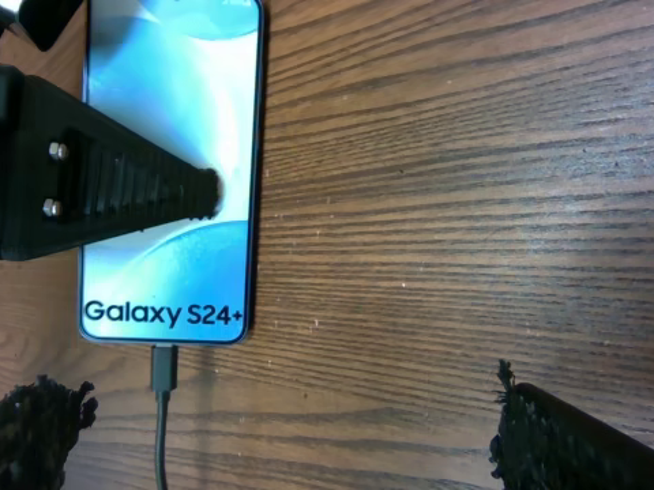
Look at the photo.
Q1. From where this photo was taken, how far away is the spot at <316, 430> in cm?
A1. 19.1

Q2. Estimate the camera's range to the spot at <119, 263>. Use cm.
A2. 19.1

Q3. Checking: how far is the spot at <312, 29> from the spot at <316, 430> in cm?
A3. 17.2

